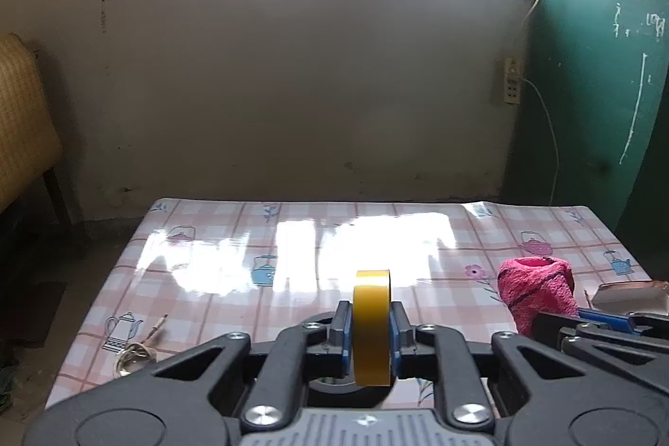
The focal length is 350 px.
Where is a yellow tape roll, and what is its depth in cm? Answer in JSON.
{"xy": [372, 298], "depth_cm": 14.0}
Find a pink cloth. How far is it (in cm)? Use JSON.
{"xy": [532, 286], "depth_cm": 17.0}
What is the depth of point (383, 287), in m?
0.14
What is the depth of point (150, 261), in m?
0.43
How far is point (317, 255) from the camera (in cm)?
48.5
